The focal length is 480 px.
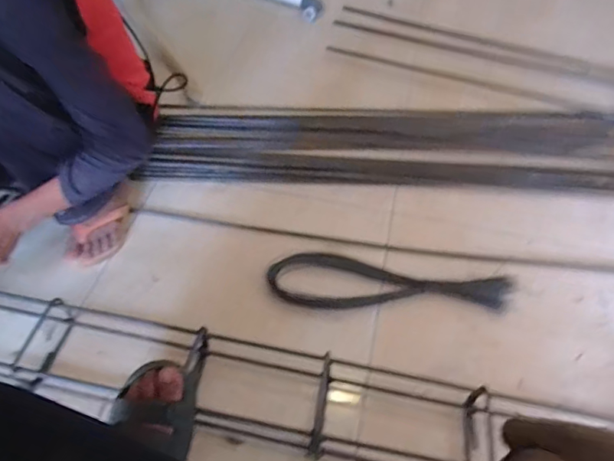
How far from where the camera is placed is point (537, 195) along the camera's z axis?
1.09 metres

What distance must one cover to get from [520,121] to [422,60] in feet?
1.11

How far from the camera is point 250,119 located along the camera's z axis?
1157 mm

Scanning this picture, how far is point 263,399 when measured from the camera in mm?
694

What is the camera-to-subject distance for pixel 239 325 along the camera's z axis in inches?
31.35

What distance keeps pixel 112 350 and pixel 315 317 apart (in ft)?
1.12

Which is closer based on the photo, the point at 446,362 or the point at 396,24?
the point at 446,362

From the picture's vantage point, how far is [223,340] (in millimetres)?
760

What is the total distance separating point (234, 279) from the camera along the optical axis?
0.85 meters

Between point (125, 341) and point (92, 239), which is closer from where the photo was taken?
point (125, 341)

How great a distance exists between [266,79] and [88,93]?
662mm

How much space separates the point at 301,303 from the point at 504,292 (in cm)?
35.8

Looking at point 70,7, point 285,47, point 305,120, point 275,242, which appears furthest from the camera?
point 285,47

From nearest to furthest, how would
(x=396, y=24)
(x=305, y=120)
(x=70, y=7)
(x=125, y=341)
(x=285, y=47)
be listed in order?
(x=70, y=7)
(x=125, y=341)
(x=305, y=120)
(x=285, y=47)
(x=396, y=24)

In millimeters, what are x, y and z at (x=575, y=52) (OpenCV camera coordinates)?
(788, -519, 1553)

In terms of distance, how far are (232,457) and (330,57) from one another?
113.0 cm

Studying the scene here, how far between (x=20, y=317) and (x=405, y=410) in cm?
67.6

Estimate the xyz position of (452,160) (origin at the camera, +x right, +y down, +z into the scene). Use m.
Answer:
(0.337, -0.159, 1.179)

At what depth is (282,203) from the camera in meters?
1.01

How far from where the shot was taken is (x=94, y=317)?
0.80m

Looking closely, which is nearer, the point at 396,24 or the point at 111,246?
the point at 111,246

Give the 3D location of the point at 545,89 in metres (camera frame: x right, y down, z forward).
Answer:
(0.605, -0.355, 1.326)

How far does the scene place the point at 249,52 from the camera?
4.677 ft
